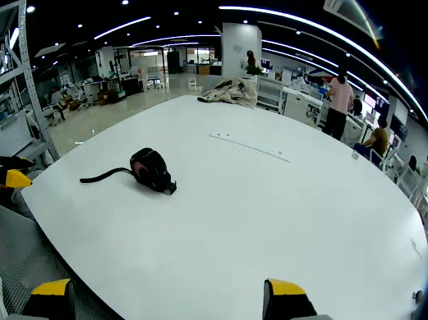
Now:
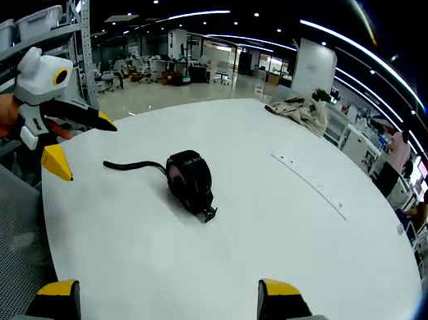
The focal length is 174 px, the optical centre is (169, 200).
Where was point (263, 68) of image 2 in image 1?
[192, 62]
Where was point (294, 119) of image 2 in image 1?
[226, 101]
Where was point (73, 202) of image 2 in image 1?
[66, 216]
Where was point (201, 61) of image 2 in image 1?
[132, 73]
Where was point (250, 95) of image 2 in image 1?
[184, 92]
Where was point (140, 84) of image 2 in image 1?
[79, 112]
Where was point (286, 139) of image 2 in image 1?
[220, 119]
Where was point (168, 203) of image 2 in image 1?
[140, 191]
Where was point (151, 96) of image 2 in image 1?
[92, 120]
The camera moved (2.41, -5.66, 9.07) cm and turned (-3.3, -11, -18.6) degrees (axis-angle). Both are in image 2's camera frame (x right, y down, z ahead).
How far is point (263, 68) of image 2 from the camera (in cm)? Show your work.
Same point in image 1: (192, 62)
Lens distortion: too large to triangulate
Depth ≈ 398.1 cm
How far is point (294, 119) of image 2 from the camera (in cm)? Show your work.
Same point in image 1: (226, 101)
Lens distortion: too large to triangulate
Depth ≈ 68.4 cm
